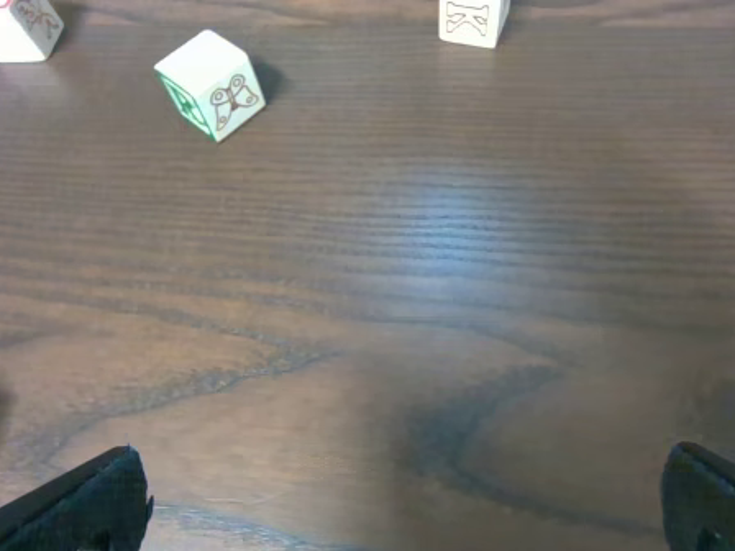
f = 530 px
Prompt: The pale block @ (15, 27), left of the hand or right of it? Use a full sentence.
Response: With the gripper as reference, the pale block @ (15, 27) sits to the left.

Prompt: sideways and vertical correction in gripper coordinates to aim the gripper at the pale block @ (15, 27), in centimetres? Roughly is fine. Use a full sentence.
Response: The alignment correction needed for the pale block @ (15, 27) in the gripper's own frame is 19 centimetres to the left and 8 centimetres up.

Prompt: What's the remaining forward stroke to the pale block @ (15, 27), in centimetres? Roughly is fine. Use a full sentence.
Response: The forward distance from the fingertips along the gripper's axis to the pale block @ (15, 27) is 21 centimetres.

